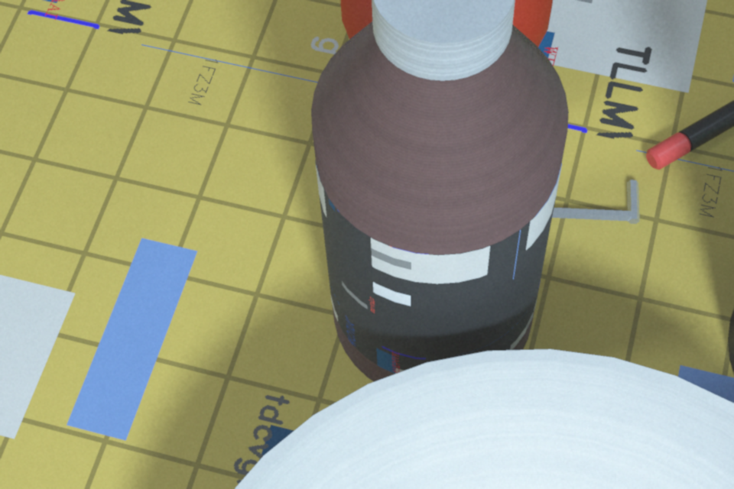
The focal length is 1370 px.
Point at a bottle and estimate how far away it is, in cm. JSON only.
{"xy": [436, 181], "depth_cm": 30.5}
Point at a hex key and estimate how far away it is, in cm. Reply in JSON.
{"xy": [607, 214], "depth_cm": 43.0}
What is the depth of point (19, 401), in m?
0.409
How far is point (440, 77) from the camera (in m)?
0.288
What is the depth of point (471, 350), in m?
0.376
